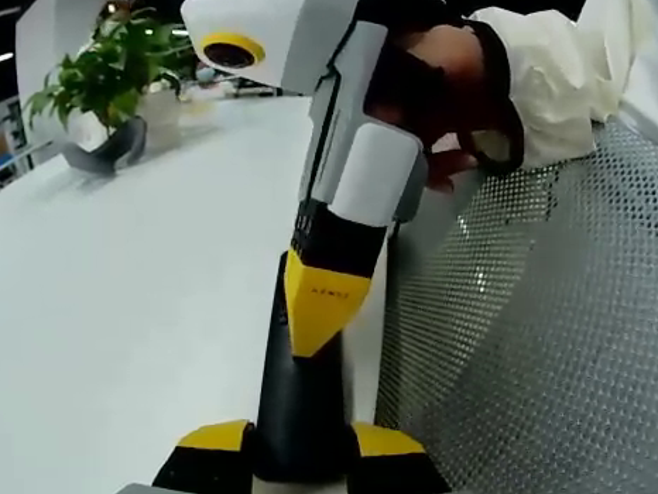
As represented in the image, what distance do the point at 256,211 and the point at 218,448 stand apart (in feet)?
0.804

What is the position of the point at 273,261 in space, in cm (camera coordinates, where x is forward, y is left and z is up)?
(22.5, 4.2, -1.1)

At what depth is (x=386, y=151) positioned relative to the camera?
0.077 meters

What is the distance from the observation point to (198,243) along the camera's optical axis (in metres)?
0.241

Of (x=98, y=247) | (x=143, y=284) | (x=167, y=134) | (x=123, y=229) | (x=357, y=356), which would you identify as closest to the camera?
(x=357, y=356)

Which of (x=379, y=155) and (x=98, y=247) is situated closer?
(x=379, y=155)

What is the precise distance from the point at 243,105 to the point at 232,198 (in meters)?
0.962

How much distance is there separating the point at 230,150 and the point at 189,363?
16.80 inches

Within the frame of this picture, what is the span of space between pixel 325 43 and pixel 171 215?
0.263 m

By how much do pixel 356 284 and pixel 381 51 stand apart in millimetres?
74

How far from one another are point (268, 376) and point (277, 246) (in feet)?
0.436

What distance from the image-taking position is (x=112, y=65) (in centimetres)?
35.3

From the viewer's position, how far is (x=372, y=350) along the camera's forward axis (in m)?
0.161

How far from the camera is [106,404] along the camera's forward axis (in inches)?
4.37

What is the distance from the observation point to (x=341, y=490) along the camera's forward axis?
0.312 ft

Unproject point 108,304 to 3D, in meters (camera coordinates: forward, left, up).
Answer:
(0.173, 0.161, -0.039)

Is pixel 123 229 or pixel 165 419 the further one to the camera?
pixel 123 229

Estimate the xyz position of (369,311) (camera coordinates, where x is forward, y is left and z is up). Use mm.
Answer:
(186, -26, -41)

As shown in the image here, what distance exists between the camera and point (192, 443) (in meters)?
0.070

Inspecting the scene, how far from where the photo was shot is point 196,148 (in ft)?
1.659

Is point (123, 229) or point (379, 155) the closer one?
point (379, 155)

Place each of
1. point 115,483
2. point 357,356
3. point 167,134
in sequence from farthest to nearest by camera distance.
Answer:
1. point 167,134
2. point 357,356
3. point 115,483

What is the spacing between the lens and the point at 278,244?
24.4cm
